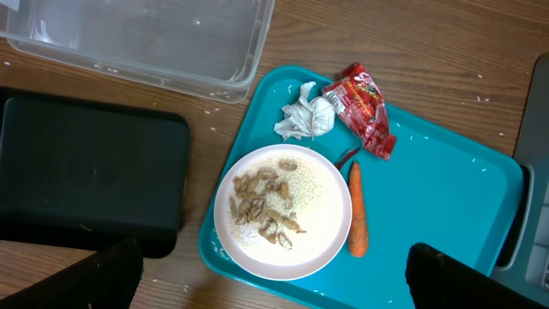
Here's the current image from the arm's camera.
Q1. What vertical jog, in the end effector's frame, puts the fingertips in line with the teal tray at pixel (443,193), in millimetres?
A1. 157 mm down

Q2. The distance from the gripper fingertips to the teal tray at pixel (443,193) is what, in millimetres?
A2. About 398 mm

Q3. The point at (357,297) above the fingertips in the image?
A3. No

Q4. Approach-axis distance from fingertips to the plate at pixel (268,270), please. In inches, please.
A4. About 8.1 in

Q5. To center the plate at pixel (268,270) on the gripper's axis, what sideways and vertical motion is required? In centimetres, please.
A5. 1.0 cm to the left, 24.1 cm down

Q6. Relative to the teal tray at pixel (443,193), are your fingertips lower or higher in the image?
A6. Lower

